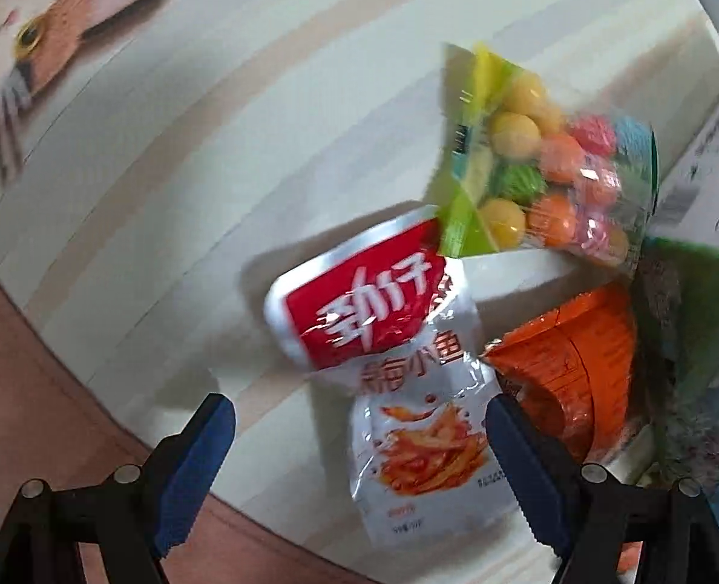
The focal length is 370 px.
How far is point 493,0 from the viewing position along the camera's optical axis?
116 millimetres

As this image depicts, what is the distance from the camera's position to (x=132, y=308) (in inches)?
4.72

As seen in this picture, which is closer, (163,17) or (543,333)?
(163,17)

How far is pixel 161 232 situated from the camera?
0.116 meters

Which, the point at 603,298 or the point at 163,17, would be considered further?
the point at 603,298

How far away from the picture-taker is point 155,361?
127 millimetres

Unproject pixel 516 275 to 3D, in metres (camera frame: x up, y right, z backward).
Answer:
(0.007, 0.067, -0.150)

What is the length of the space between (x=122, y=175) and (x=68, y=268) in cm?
4.2

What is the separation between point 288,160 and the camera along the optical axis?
0.392 feet

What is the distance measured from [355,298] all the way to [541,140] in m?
0.094

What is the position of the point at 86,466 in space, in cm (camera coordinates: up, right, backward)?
(-8.6, -13.5, -13.1)

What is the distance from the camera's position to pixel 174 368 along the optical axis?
0.424 ft

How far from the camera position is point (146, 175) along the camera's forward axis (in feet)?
0.360

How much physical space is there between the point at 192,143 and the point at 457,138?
9.6 cm

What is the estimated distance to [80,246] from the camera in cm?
10.9

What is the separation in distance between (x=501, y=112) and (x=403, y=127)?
39 millimetres

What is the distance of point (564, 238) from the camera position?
12.7 cm

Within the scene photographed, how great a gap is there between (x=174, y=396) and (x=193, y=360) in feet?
0.064

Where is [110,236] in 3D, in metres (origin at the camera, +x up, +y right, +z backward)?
(0.020, -0.090, -0.111)

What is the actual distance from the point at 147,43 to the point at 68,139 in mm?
46

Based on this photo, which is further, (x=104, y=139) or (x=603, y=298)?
(x=603, y=298)
